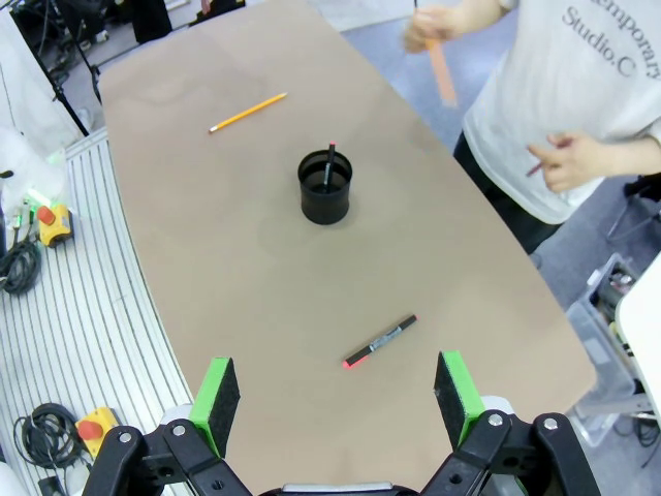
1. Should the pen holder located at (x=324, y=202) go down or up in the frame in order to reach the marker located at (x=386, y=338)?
Down.
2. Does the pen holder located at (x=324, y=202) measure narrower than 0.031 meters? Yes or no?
No.
